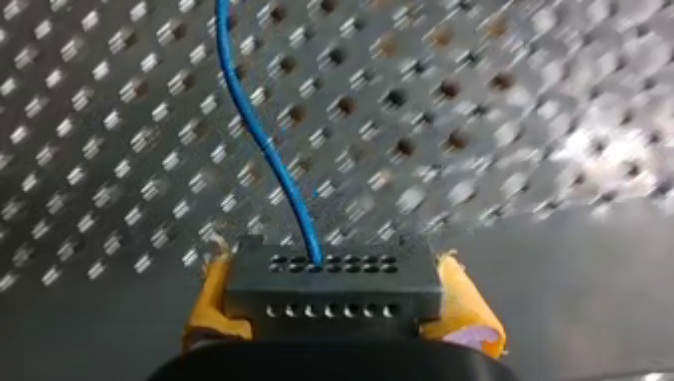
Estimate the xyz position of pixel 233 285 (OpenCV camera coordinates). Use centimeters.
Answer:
(-2.0, 1.8, 11.3)

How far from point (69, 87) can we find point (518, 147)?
0.579 feet

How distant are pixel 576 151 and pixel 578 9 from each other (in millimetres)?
52

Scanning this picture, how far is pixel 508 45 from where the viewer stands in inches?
8.89

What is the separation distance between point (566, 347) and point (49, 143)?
21.8 centimetres

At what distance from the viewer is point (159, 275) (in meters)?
0.242

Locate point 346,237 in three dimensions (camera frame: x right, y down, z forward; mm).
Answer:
(4, 18, 236)

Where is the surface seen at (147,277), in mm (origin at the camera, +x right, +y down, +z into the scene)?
(-77, 35, 243)

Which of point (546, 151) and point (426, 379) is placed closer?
point (426, 379)

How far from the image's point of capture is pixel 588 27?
223 millimetres

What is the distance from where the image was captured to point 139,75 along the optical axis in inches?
9.32

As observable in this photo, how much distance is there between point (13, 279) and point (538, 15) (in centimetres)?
23.2

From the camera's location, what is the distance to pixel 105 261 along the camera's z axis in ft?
0.800

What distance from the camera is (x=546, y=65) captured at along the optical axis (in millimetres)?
225

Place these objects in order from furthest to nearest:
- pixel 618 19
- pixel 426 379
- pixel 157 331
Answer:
pixel 157 331 > pixel 618 19 > pixel 426 379

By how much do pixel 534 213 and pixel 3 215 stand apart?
0.212 meters

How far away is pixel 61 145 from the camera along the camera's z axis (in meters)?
0.241

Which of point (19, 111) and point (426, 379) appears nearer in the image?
point (426, 379)

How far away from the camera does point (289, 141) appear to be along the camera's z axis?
9.23 inches

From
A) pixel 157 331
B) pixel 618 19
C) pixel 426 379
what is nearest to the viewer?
pixel 426 379

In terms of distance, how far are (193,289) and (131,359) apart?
0.040 m

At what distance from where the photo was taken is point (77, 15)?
0.237 metres
